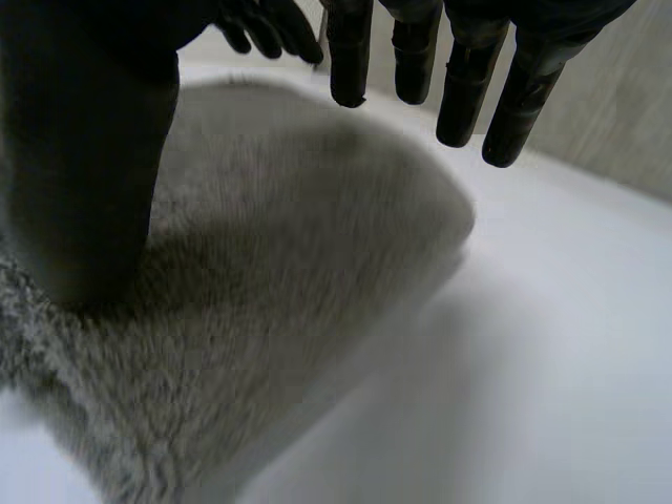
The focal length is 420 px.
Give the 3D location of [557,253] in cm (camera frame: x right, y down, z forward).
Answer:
(20.2, 0.5, 36.9)

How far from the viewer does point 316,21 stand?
2.806 ft

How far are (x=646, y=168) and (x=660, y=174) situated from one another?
0.018 m

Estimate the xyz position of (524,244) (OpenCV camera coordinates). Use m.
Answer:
(0.174, -0.004, 0.374)

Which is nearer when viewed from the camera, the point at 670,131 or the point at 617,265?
the point at 617,265

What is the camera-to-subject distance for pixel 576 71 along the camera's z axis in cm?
57.2

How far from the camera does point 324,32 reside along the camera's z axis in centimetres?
88.2

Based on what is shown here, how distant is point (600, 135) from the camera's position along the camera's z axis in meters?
0.569

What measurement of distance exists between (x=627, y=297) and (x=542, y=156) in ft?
1.113

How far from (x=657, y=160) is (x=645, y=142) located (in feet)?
0.091

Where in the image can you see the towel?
[306,264]

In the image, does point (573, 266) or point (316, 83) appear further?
point (316, 83)

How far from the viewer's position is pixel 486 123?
0.672 metres

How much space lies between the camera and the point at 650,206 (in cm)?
51.1

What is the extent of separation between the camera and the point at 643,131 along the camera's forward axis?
0.534 meters

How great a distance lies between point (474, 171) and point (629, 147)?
0.767ft

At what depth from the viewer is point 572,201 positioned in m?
0.479
